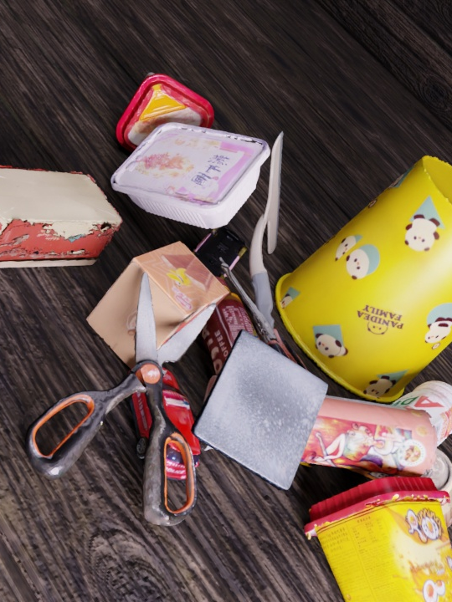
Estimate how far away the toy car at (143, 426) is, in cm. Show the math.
Edges: (163, 370), (184, 475)
Physical size parallel to the image plane ≈ 9.8 cm
Apparent size = √((184 - 163)² + (475 - 370)²) = 107 px
Focal length ≈ 770 px
Depth = focal length · physical size / apparent size = 770 · 9.8 / 107 = 70.5 cm
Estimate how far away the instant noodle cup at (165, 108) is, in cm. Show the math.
Edges: (119, 119), (214, 118)
Physical size parallel to the image plane ≈ 13.7 cm
Apparent size = √((214 - 119)² + (119 - 118)²) = 95 px
Depth = focal length · physical size / apparent size = 770 · 13.7 / 95 = 111.0 cm
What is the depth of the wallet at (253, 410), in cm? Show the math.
Edges: (289, 358), (239, 463)
Physical size parallel to the image plane ≈ 10.2 cm
Apparent size = √((289 - 239)² + (463 - 358)²) = 116 px
Depth = focal length · physical size / apparent size = 770 · 10.2 / 116 = 67.7 cm
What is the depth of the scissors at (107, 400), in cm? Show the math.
Edges: (143, 274), (52, 477)
Physical size parallel to the image plane ≈ 18.8 cm
Apparent size = √((143 - 52)² + (477 - 274)²) = 222 px
Depth = focal length · physical size / apparent size = 770 · 18.8 / 222 = 65.2 cm
